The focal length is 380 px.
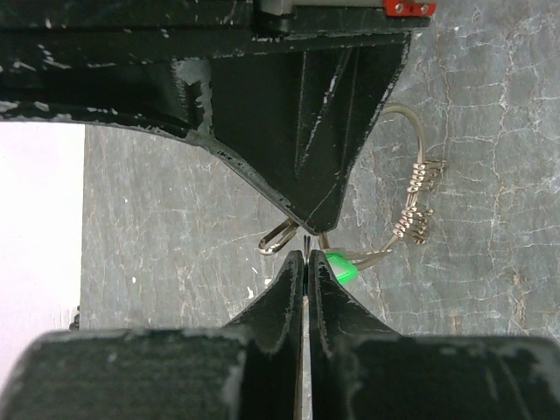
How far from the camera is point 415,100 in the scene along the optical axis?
0.239 metres

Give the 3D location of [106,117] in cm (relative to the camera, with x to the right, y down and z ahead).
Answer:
(-3.1, -1.6, 7.0)

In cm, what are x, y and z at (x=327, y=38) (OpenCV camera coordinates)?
(1.1, -3.9, 8.6)

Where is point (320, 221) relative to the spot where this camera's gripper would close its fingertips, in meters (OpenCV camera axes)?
(0.005, -0.014, 0.000)

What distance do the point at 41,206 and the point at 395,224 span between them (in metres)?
0.514

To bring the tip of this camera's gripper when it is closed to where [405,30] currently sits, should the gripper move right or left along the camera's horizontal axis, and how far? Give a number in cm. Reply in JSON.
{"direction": "right", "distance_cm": 2.1}

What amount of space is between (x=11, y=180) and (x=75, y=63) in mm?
565

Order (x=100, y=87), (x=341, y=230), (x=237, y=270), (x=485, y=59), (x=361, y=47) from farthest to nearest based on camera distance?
(x=237, y=270) → (x=341, y=230) → (x=485, y=59) → (x=361, y=47) → (x=100, y=87)

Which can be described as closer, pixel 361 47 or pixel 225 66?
pixel 225 66

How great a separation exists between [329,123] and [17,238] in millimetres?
563

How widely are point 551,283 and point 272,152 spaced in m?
0.177

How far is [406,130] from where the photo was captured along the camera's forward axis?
244mm

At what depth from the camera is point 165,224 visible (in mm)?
431

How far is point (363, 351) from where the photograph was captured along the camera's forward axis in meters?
0.032

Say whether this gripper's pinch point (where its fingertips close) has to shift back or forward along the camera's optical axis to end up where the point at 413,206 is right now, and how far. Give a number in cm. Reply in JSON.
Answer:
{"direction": "forward", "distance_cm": 9.3}

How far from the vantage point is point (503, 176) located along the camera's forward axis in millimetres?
206

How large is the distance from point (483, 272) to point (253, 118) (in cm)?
17.9

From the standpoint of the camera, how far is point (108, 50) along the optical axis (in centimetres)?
6.4

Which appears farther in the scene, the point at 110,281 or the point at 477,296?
the point at 110,281

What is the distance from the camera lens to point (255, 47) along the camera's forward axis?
0.257ft

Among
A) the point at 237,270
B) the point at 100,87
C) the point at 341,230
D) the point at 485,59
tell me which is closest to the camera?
the point at 100,87

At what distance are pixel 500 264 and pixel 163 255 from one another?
1.125ft

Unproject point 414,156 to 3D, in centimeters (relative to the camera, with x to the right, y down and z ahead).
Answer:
(8.8, -3.5, 24.1)

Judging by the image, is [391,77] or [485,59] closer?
[391,77]

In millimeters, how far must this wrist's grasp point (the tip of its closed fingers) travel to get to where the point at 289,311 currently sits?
61

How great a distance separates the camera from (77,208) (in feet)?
1.907

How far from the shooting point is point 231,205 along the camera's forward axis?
35.8 cm
